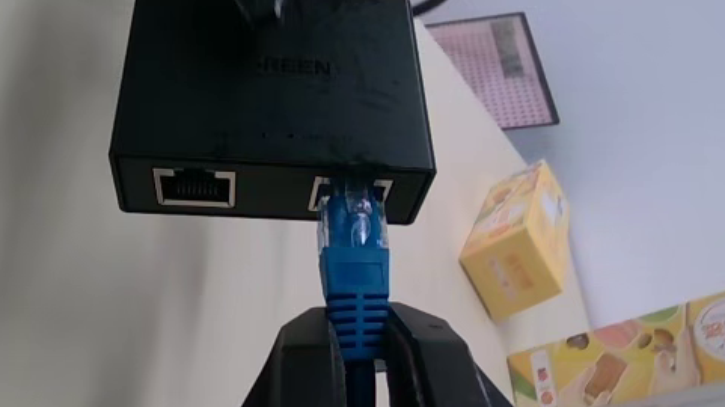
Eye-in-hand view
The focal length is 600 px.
Query: What is the longest dimension of the small black box?
A. 3.8 centimeters
B. 6.9 centimeters
Result: B. 6.9 centimeters
